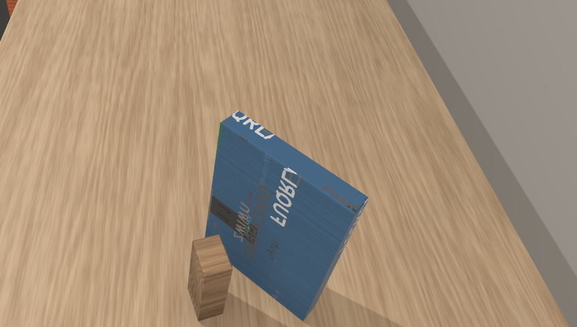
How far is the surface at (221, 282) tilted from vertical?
0°
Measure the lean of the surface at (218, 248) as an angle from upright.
90°
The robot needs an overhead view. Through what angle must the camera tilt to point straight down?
45°
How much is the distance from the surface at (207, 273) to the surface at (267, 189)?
2.5 inches
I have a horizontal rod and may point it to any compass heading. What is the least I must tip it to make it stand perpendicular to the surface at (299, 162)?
90°
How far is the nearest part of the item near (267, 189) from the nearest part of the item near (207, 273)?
0.9 inches
